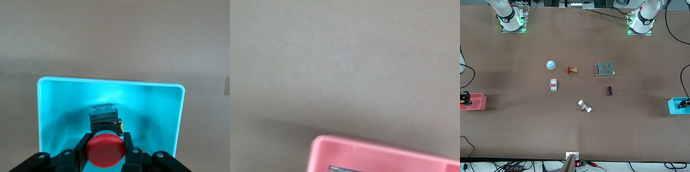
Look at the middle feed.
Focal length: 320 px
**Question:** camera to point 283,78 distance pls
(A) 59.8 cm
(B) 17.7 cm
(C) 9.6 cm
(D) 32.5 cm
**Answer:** D

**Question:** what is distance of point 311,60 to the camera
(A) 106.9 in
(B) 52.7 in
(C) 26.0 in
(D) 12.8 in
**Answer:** D

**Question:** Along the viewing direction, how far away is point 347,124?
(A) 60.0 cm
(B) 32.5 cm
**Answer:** B

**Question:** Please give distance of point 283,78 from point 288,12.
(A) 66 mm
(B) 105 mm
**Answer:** A

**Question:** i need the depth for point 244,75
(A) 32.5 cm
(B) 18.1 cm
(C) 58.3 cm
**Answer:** A

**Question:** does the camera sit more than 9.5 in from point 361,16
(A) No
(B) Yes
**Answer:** B

